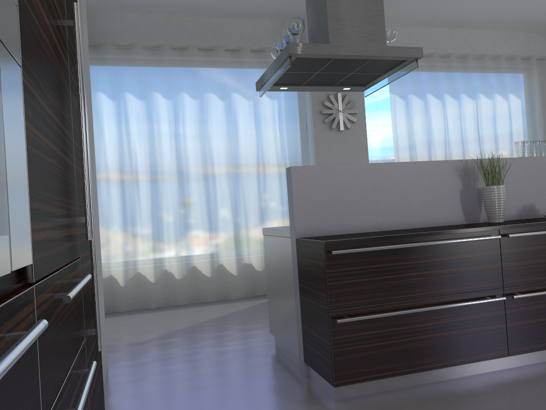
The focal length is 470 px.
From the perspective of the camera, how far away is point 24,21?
107 cm

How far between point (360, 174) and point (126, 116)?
11.4 feet

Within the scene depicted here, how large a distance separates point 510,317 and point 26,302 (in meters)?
2.67

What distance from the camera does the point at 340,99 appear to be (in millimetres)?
6110

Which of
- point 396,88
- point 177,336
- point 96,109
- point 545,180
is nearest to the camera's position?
point 545,180

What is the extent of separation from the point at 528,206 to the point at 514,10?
4.15 metres

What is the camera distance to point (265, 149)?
19.6 ft

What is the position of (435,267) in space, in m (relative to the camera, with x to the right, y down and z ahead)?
(0.91, 0.35, 2.64)

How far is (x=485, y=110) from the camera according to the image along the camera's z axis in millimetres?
6878

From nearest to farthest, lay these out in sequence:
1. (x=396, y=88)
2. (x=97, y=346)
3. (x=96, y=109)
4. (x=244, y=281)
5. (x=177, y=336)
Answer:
(x=97, y=346) → (x=177, y=336) → (x=96, y=109) → (x=244, y=281) → (x=396, y=88)

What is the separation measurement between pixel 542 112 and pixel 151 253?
20.0 ft

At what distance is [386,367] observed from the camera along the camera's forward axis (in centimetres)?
254

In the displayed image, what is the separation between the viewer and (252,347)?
3.63 metres

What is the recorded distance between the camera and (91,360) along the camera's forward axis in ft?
6.32

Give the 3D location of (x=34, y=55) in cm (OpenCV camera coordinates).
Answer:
(-58, -36, 116)

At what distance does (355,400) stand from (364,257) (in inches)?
29.8

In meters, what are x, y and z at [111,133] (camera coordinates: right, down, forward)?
(-1.86, -0.83, 5.45)

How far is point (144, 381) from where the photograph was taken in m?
3.03

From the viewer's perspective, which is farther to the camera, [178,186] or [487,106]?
[487,106]

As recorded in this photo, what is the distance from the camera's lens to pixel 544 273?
285 cm

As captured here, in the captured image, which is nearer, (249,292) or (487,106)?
(249,292)

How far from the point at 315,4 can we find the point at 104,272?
3756mm

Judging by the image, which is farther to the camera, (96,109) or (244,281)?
(244,281)
